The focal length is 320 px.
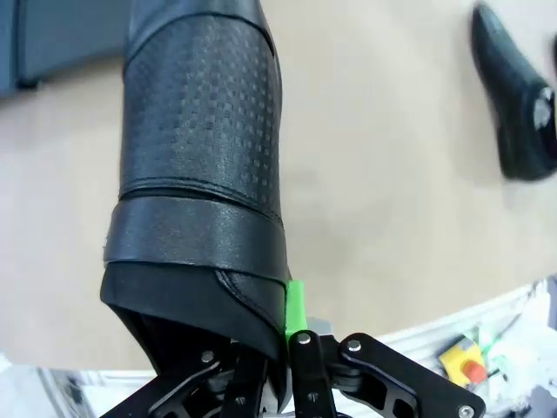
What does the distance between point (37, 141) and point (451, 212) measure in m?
0.57

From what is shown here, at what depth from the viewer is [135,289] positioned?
0.09 meters

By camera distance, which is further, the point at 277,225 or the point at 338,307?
the point at 338,307

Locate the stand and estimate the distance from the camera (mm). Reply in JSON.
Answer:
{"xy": [61, 43], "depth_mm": 260}

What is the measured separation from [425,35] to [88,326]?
61.0 centimetres

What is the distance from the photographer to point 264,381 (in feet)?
0.28

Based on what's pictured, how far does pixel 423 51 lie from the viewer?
14.07 inches

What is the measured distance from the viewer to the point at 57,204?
0.34 meters

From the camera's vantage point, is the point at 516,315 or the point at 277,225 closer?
the point at 277,225

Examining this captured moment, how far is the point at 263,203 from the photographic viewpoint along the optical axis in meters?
0.11

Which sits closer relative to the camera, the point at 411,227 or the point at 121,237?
the point at 121,237

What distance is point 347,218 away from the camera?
0.37 m

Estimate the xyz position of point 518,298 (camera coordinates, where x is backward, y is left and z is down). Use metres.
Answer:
(-0.529, -0.516, 0.181)

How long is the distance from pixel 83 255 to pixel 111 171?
11.6 cm

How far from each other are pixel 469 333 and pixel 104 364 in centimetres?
65.9

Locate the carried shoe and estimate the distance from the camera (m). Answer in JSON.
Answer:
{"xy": [205, 174], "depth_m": 0.098}

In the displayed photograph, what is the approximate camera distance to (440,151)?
1.217ft

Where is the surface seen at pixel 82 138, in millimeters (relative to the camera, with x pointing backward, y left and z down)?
(-337, 250, -95)

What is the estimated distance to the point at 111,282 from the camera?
0.09 metres
